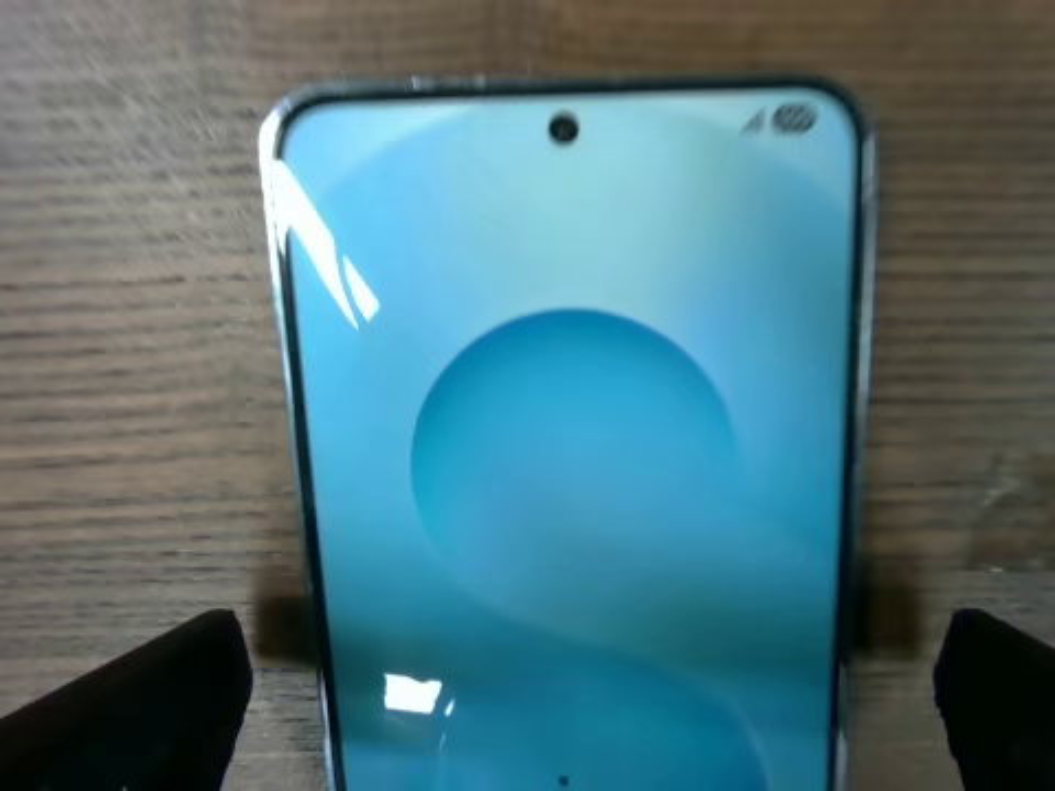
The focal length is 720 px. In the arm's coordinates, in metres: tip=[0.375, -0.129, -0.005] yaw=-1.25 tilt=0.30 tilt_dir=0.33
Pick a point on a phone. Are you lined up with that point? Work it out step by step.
Phone: pixel (570, 251)
Spot straight below the gripper: (592, 645)
Gap right in the image ~ -0.004 m
Gap up in the image ~ 0.052 m
Image right, in the arm's axes = (cos(yaw), sin(yaw)) = (cos(-1.25), sin(-1.25)) = (0.315, -0.949)
Image up, in the arm's axes = (-sin(yaw), cos(yaw)) = (0.949, 0.315)
Move = gap right * image right + gap up * image up = -0.004 * (0.315, -0.949) + 0.052 * (0.949, 0.315) = (0.048, 0.020) m
Goal = tip + move = (0.375, -0.129) + (0.048, 0.020) = (0.423, -0.109) m
Distance to move = sqrt(0.048**2 + 0.020**2) = 0.052 m
Lined up (within 0.02 m)? 0.052 >= 0.02, so no
